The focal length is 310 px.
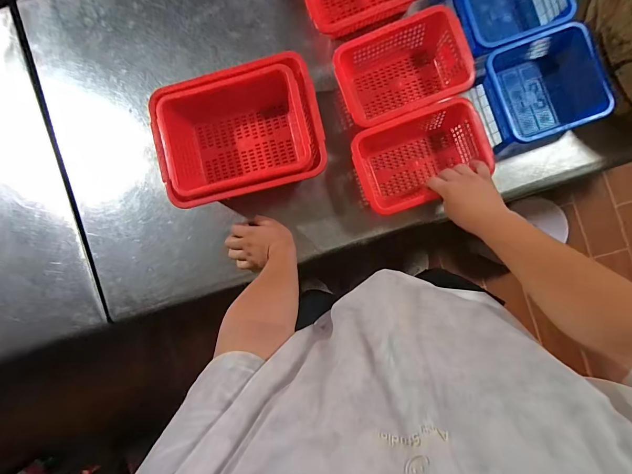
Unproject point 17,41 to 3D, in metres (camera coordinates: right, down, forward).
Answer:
(-0.725, -0.476, 0.760)

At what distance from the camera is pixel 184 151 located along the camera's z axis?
610 millimetres

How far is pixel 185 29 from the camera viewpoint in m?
0.70

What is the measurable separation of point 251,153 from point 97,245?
0.40 m

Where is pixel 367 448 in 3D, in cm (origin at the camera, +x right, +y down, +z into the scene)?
(3.1, 13.0, 19.3)

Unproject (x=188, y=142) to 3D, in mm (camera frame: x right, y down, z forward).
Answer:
(-252, -187, 619)

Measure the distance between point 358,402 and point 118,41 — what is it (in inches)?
34.79

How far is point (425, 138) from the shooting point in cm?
62.0

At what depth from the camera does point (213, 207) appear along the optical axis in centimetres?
66.4

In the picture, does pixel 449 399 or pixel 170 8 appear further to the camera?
pixel 170 8

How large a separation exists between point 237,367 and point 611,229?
168.7 centimetres

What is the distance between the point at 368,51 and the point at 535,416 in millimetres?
633

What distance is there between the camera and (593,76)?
1.839 ft

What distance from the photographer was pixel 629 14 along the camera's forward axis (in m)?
0.51

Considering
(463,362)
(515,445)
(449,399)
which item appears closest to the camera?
(515,445)

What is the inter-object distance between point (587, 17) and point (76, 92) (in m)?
1.10

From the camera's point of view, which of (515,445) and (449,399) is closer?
(515,445)

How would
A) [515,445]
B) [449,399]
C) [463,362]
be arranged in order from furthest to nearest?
[463,362], [449,399], [515,445]

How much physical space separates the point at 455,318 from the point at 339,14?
2.114 ft

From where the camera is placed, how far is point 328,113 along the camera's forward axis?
65.2 centimetres

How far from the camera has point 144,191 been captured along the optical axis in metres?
0.68

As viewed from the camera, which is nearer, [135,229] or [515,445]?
[515,445]

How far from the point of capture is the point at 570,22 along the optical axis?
1.833ft
